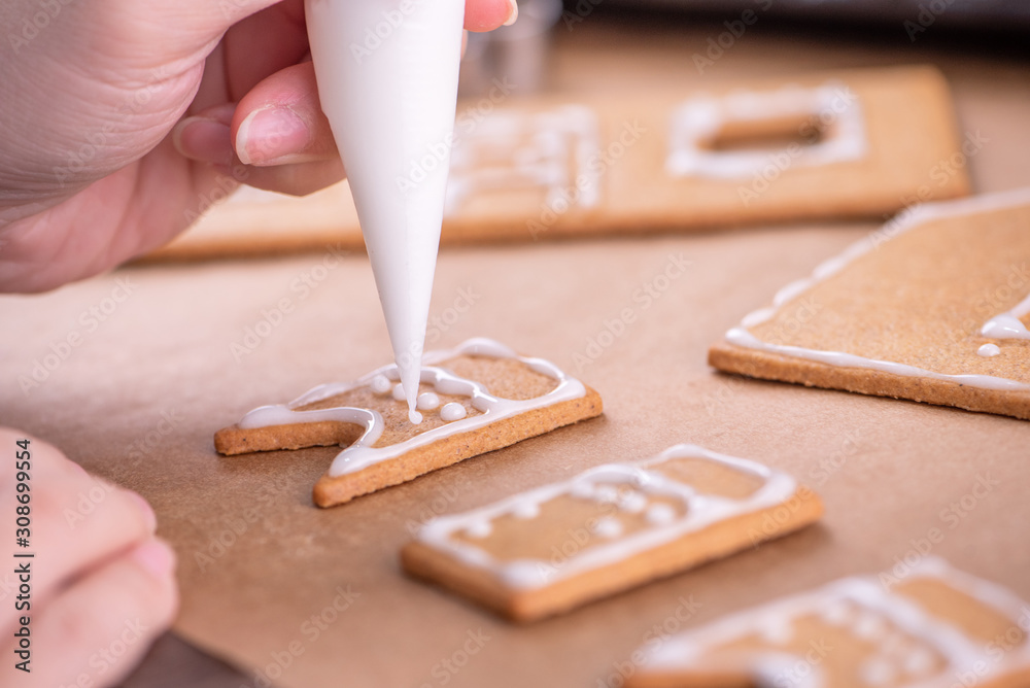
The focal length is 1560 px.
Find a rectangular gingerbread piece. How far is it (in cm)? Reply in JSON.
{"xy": [650, 165], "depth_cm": 28.5}
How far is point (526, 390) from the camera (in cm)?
19.6
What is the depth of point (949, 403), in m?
0.19
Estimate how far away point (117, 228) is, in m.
0.23
